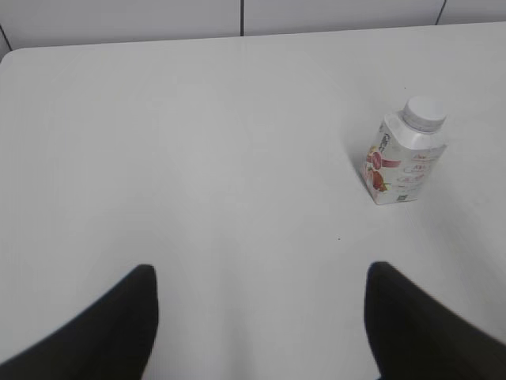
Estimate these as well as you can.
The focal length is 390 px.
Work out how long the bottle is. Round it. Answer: 4 inches
